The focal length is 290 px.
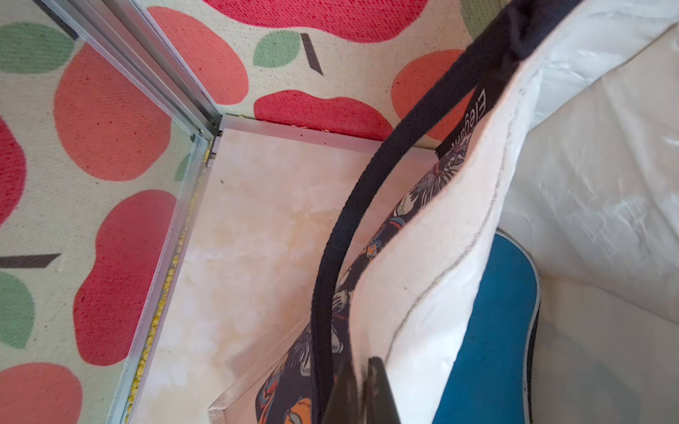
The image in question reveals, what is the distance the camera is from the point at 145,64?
270 millimetres

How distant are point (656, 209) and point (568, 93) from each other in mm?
67

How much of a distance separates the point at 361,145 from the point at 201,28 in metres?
0.188

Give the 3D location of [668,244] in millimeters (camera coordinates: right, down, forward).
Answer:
(159, 15, 131)

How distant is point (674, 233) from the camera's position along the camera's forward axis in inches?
4.95

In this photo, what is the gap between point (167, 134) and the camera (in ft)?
1.180

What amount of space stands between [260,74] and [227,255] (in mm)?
183

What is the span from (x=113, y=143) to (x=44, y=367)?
19.2 cm

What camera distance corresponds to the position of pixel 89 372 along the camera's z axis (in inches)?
12.01

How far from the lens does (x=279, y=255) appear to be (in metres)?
0.320

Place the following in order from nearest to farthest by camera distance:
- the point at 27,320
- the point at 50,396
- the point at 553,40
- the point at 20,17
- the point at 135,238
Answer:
the point at 553,40 < the point at 20,17 < the point at 27,320 < the point at 50,396 < the point at 135,238

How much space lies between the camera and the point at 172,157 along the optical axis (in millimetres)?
373

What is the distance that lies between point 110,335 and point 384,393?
0.364 metres

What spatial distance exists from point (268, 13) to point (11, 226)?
0.785ft

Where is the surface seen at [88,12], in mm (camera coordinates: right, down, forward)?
(-186, -139, 225)

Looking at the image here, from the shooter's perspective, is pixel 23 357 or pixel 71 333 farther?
pixel 71 333

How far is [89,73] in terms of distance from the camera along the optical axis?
0.261 m

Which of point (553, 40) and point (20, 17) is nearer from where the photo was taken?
point (553, 40)

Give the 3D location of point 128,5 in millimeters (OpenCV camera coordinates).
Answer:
(-170, -158, 244)

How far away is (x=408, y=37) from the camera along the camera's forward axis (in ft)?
0.726

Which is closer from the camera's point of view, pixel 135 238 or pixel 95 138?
pixel 95 138

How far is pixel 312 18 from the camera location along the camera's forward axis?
22.5 cm

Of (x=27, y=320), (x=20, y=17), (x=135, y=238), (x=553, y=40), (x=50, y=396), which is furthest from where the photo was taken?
(x=135, y=238)
